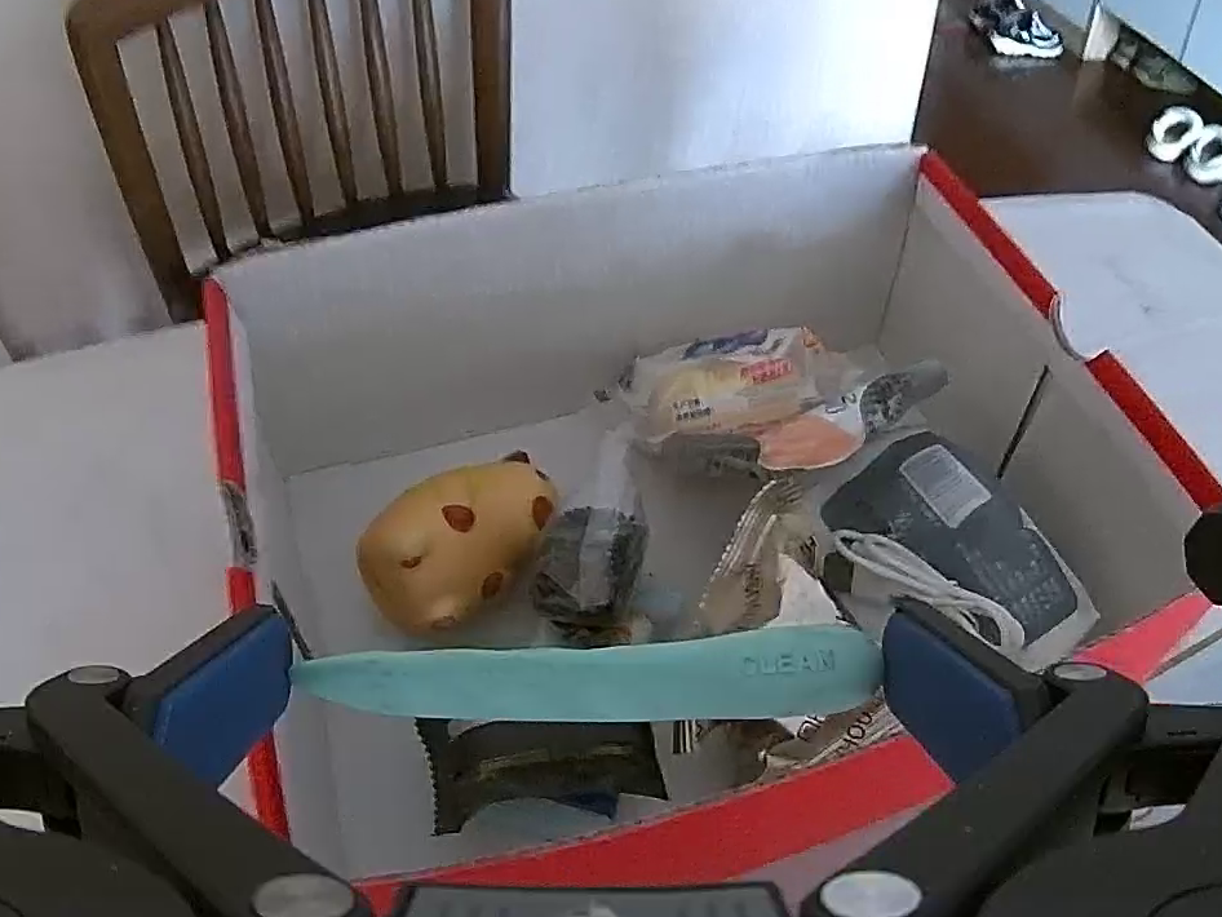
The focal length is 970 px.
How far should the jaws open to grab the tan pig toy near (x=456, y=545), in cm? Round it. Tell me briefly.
The tan pig toy near (x=456, y=545) measures 5 centimetres across.
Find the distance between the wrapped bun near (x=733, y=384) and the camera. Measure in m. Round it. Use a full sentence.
The camera sees the wrapped bun near (x=733, y=384) at a depth of 0.34 metres.
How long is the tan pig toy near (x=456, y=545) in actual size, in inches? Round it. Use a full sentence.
The real-world length of the tan pig toy near (x=456, y=545) comes to approximately 3 inches.
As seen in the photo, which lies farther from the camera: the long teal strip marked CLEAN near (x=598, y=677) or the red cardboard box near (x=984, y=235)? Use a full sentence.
Ranking the long teal strip marked CLEAN near (x=598, y=677) and the red cardboard box near (x=984, y=235) by depth, the farther comes out as the red cardboard box.
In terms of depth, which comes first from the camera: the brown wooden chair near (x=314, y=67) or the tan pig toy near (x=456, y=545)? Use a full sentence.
Of the tan pig toy near (x=456, y=545) and the brown wooden chair near (x=314, y=67), the one nearer the lens is the tan pig toy.
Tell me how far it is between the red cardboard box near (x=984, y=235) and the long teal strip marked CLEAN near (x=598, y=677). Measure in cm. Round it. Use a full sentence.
The Euclidean distance from the red cardboard box near (x=984, y=235) to the long teal strip marked CLEAN near (x=598, y=677) measures 26 centimetres.
